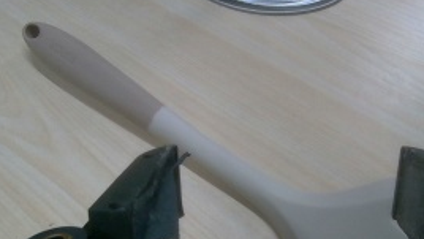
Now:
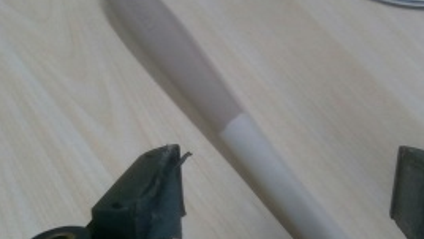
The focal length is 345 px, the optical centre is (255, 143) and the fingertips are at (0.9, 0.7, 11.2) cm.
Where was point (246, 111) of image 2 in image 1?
[170, 109]
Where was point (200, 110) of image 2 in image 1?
[130, 116]
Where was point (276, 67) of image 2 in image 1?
[190, 74]
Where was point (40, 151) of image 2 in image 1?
out of view
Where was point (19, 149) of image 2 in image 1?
out of view
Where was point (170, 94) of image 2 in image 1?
[101, 111]
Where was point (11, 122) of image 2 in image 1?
out of view
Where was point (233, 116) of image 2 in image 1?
[156, 110]
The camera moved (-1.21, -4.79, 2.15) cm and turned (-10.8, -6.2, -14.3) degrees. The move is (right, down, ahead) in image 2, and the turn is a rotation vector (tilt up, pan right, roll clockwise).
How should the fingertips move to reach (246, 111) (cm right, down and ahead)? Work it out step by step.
In image 1: (170, 109)
Lens distortion: small
Without the rotation = (170, 109) rotated by (10.8, 6.2, 14.3) degrees = (225, 27)
Parallax in y = 27 − 111 = -84 px
Pixels from centre = 27 − 143 = -116 px
Depth = (focal length × move down − pixels from centre × move ahead) / parallax = (345 × (-4.79) − (-116) × 2.15) / (-84) = (-1652.55 − (-249.4)) / (-84) = -1403.15 / (-84) = 16.7 cm
Right of the camera = (x − centre x) × depth / focal length = (246 − 255) × 16.7 / 345 = -0.4 cm
Down from the camera = (y − centre y) × depth / focal length = (111 − 143) × 16.7 / 345 = -1.5 cm
Offset = (right, down, depth) − fingertips = (-0.4, -1.5, 16.7) − (0.9, 0.7, 11.2) = (-1.3, -2.2, 5.5) cm
Would the fingertips close on that exact spot? no
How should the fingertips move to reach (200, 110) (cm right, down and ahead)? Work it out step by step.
In image 1: (130, 116)
Lens distortion: small
Without the rotation = (130, 116) rotated by (10.8, 6.2, 14.3) degrees = (185, 25)
Parallax in y = 25 − 110 = -85 px
Pixels from centre = 25 − 143 = -118 px
Depth = (focal length × move down − pixels from centre × move ahead) / parallax = (345 × (-4.79) − (-118) × 2.15) / (-85) = (-1652.55 − (-253.7)) / (-85) = -1398.85 / (-85) = 16.5 cm
Right of the camera = (x − centre x) × depth / focal length = (200 − 255) × 16.5 / 345 = -2.6 cm
Down from the camera = (y − centre y) × depth / focal length = (110 − 143) × 16.5 / 345 = -1.6 cm
Offset = (right, down, depth) − fingertips = (-2.6, -1.6, 16.5) − (0.9, 0.7, 11.2) = (-3.5, -2.3, 5.3) cm
Would the fingertips close on that exact spot? no
